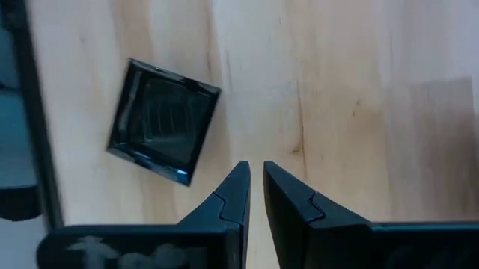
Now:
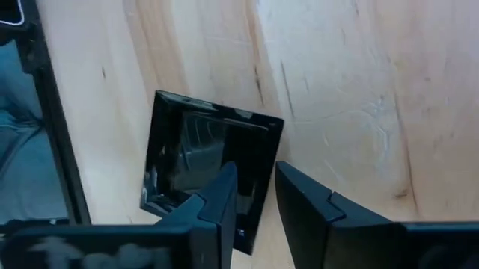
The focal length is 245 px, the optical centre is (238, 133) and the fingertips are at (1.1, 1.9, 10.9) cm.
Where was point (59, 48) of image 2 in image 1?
[41, 13]
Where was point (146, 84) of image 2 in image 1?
[120, 51]
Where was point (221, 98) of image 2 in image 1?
[179, 69]
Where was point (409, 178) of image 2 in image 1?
[301, 139]
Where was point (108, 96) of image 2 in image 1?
[85, 58]
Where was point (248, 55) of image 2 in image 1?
[203, 43]
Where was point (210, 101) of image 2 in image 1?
[173, 71]
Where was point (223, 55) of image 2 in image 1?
[184, 38]
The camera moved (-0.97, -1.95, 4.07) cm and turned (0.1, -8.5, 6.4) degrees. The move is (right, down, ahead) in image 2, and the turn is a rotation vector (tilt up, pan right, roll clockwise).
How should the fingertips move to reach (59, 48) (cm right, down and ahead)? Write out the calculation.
Same point in image 1: (41, 13)
Lens distortion: small
With the camera's turn undone = (41, 13) rotated by (-0.1, 8.5, -6.4) degrees = (84, 44)
Parallax in x = 84 - 59 = 25 px
Pixels from centre = 84 - 238 = -154 px
Depth = (focal length × move right - pixels from centre × move ahead) / parallax = (245 × (-0.97) - (-154) × 4.07) / 25 = (-237.65 - (-626.78)) / 25 = 389.13 / 25 = 15.6 cm
Right of the camera ≈ -11.6 cm
Down from the camera ≈ -5.5 cm
Offset = (right, down, depth) - fingertips = (-11.6, -5.5, 15.6) - (1.1, 1.9, 10.9) = (-12.7, -7.4, 4.7) cm
Is that point where the fingertips would close? no
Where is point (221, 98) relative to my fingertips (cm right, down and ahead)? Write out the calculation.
Same point in image 1: (179, 69)
Lens distortion: small
With the camera's turn undone = (179, 69) rotated by (-0.1, 8.5, -6.4) degrees = (210, 76)
Parallax in y = 76 - 98 = -22 px
Pixels from centre = 76 - 133 = -57 px
Depth = (focal length × move down - pixels from centre × move ahead) / parallax = (245 × (-1.95) - (-57) × 4.07) / (-22) = (-477.75 - (-231.99)) / (-22) = -245.76 / (-22) = 11.2 cm
Right of the camera = (x - centre x) × depth / focal length = (221 - 238) × 11.2 / 245 = -0.8 cm
Down from the camera = (y - centre y) × depth / focal length = (98 - 133) × 11.2 / 245 = -1.6 cm
Offset = (right, down, depth) - fingertips = (-0.8, -1.6, 11.2) - (1.1, 1.9, 10.9) = (-1.9, -3.5, 0.3) cm
Is that point where the fingertips would close? no
